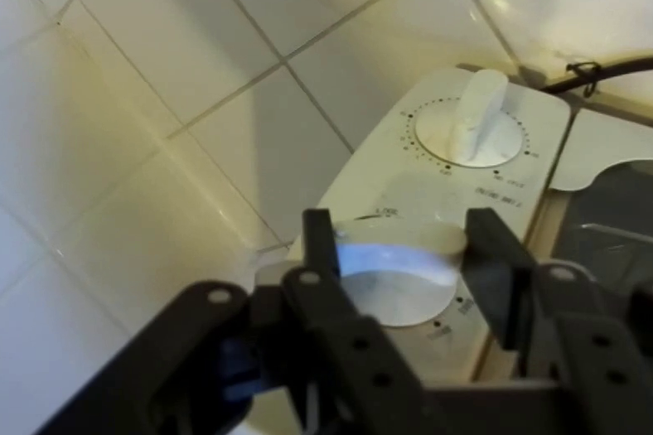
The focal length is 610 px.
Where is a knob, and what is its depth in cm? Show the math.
Position in the image: (470, 133)
Opposite edges: (417, 138), (504, 113)
Apparent span = √((504 − 417)² + (138 − 113)²) = 91 px
Real span ≈ 3.4 cm
Distance from the camera = focal length × real span / apparent span = 610 × 3.4 / 91 = 22.8 cm
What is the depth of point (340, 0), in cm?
30.0
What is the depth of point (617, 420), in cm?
7.8
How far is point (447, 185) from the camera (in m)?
0.203
